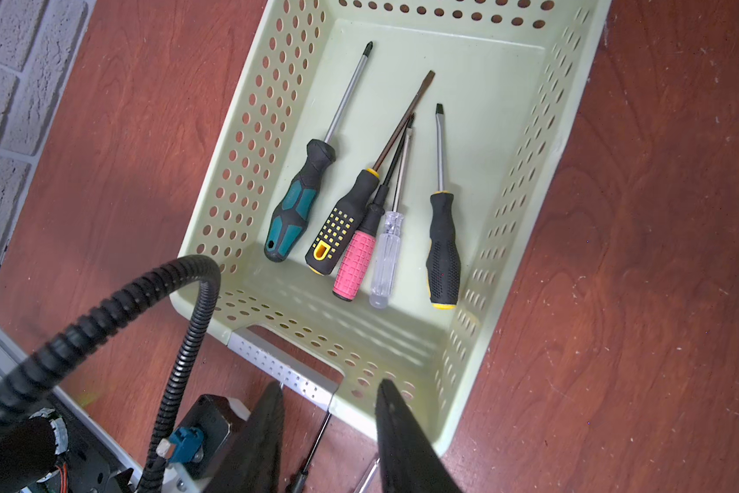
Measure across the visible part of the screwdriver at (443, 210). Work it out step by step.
Physical size ≈ 15.6 cm
Opposite edges: (443, 107), (443, 308)
Size in the image = 308 − 107 = 201 px
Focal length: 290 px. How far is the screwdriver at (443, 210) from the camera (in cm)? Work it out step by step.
Distance from the camera = focal length × physical size ÷ size in the image = 290 × 15.6 ÷ 201 = 22.5 cm
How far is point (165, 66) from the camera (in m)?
0.37
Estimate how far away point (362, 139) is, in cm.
27.0
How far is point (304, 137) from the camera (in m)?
0.29
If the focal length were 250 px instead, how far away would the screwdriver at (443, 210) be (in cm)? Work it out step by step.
Distance from the camera = focal length × physical size ÷ size in the image = 250 × 15.6 ÷ 201 = 19.4 cm
